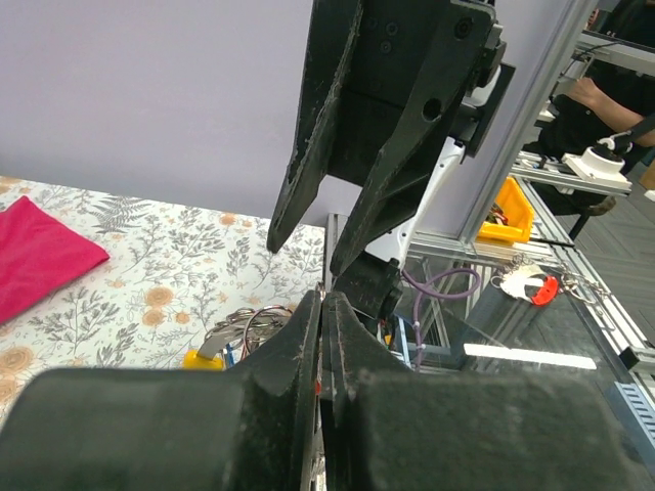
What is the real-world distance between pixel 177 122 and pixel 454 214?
57.5 cm

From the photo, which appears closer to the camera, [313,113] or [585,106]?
[313,113]

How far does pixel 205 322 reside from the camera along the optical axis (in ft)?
1.86

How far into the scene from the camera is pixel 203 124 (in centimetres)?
73.2

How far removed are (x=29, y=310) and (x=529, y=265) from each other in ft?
2.88

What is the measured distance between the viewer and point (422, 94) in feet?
0.54

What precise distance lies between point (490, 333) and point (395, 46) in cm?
58.6

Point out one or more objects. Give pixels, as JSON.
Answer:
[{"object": "keyring", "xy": [249, 325]}, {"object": "yellow tag", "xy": [200, 361]}]

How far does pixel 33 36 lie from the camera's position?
0.65m

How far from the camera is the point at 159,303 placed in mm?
578

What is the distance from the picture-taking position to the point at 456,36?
0.519 feet

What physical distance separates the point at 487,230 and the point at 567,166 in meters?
0.66

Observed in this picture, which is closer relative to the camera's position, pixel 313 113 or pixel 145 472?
pixel 145 472

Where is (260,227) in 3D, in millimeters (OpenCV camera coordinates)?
(-134, -45, 767)

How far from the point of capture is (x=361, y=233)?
0.577 ft

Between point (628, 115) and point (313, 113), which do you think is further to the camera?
point (628, 115)

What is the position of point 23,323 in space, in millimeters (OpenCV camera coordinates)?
(-400, 95, 512)

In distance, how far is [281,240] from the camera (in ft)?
0.58
